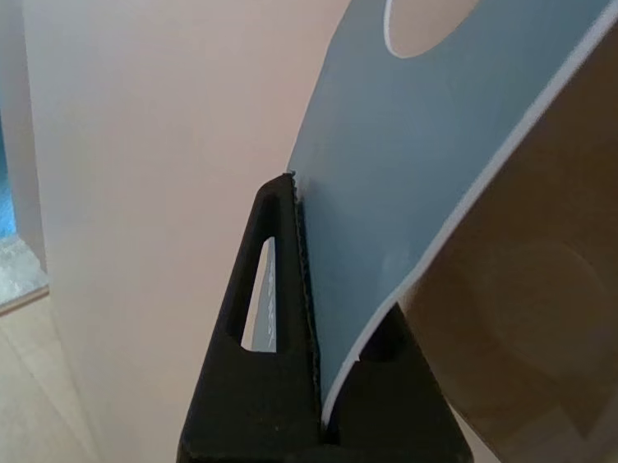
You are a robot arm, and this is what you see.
**The spot at pixel [3, 56] or the spot at pixel [2, 189]: which one is nearer the camera? Answer in a sentence.**
That's the spot at pixel [3, 56].

**Find the distance between the spot at pixel [18, 272] and the camera. Answer in a sentence.**
It's about 1231 millimeters away.

**Determine whether the spot at pixel [60, 433] is positioned at a distance of less than 2000 millimeters from the camera. (Y/N)**
Y

**How far from the camera would you say the spot at pixel [20, 97] is? Tell me briefly.**
943 millimeters or so.

**Checking: how far is the spot at pixel [37, 379] from my camera right now? Answer in a sentence.**
I'd say 1048 millimeters.

